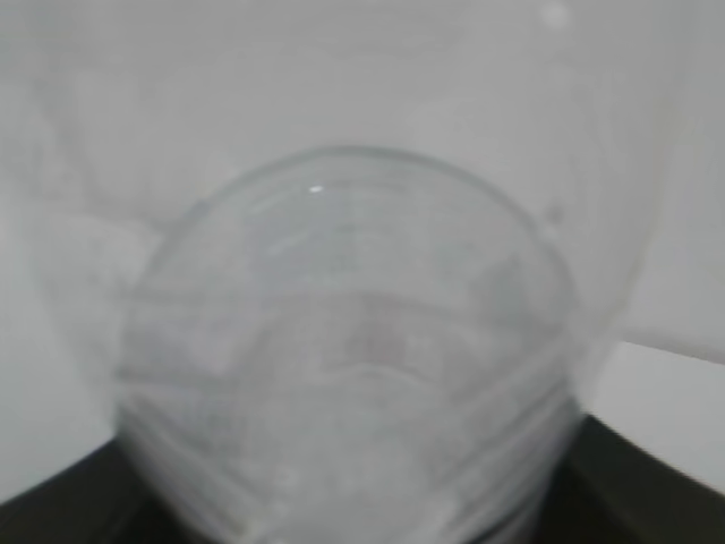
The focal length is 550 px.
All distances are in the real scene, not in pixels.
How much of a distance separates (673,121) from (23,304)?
0.408 m

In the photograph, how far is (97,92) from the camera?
39.2 centimetres

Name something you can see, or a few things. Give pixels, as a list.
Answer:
- clear bottle (352, 341)

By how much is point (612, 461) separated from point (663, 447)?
28.5 centimetres

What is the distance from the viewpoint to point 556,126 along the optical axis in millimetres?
336

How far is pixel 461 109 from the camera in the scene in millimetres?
343

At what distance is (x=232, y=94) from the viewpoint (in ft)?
1.219

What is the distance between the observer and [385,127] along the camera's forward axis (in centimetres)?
36.1

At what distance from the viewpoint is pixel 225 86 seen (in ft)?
1.214

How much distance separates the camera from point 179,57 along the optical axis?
14.46 inches

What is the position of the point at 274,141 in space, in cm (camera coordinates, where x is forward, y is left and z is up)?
(38.2, 6.2, 7.6)

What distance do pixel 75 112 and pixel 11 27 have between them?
66mm

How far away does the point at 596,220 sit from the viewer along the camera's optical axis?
14.27 inches

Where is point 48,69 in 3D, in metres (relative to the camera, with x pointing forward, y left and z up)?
(0.393, 0.222, 0.127)

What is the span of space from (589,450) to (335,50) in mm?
309
